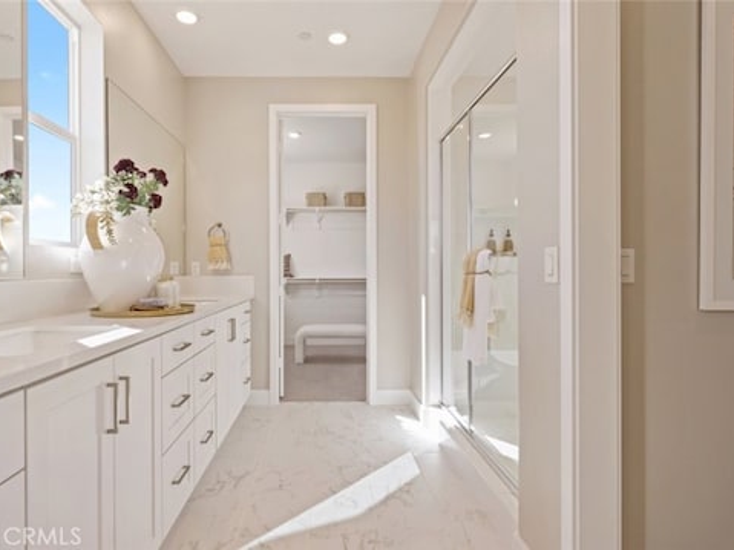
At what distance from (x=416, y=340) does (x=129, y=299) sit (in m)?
2.08

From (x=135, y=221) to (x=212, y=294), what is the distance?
1.60 metres

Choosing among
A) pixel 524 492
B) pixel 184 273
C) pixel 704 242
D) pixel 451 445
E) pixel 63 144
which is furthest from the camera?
pixel 184 273

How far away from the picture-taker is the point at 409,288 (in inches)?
145

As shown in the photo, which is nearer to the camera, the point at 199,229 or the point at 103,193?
the point at 103,193

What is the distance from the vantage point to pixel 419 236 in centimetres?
338

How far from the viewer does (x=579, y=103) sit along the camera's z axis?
55.0 inches

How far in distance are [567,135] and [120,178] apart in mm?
1787

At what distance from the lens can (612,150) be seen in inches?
55.3

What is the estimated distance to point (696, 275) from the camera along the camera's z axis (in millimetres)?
1508

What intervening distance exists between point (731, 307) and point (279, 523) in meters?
1.81

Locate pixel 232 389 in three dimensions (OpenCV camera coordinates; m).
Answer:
(-0.81, 0.69, 2.78)

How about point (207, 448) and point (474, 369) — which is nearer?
point (207, 448)

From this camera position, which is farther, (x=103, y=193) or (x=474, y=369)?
(x=474, y=369)

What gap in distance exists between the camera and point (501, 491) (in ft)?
7.37

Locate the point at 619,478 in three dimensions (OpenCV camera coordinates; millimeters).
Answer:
(717, 583, 1422)

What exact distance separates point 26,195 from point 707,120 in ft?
7.78

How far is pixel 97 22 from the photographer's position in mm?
2267

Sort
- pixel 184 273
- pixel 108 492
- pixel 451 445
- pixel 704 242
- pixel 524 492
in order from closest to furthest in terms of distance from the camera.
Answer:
pixel 108 492, pixel 704 242, pixel 524 492, pixel 451 445, pixel 184 273

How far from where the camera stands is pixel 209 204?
3.63m

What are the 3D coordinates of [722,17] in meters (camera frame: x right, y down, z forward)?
(1.03, -0.75, 1.48)

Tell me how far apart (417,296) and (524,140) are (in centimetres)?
179

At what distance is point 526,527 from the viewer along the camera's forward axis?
70.4 inches
